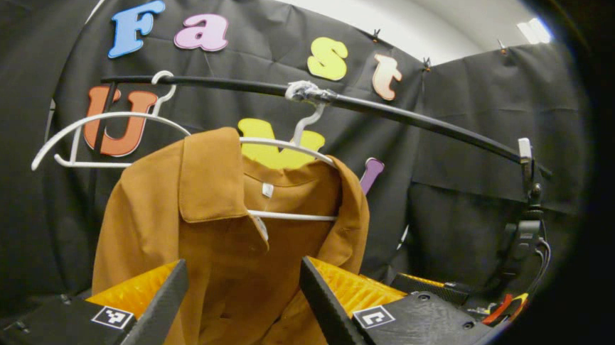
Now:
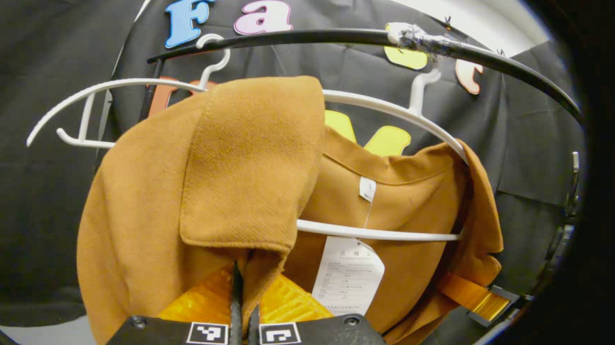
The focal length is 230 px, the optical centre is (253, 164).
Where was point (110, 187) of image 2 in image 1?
[131, 198]
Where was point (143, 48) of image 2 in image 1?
[88, 57]
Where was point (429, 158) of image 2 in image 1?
[309, 169]
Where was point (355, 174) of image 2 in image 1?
[259, 181]
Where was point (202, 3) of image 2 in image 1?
[148, 15]
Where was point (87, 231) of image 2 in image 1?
[107, 226]
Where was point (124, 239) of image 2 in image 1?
[142, 225]
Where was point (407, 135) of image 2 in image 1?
[322, 138]
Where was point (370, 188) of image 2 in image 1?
[269, 189]
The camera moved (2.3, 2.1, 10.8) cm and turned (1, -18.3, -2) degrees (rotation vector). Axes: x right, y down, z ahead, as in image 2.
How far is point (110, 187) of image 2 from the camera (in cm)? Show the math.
Match in image 1: (131, 198)
Lens distortion: too large to triangulate
Depth by eye: about 9.8 cm
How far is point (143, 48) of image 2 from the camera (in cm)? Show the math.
Match in image 1: (88, 57)
Lens distortion: too large to triangulate
Depth by eye: about 72.5 cm
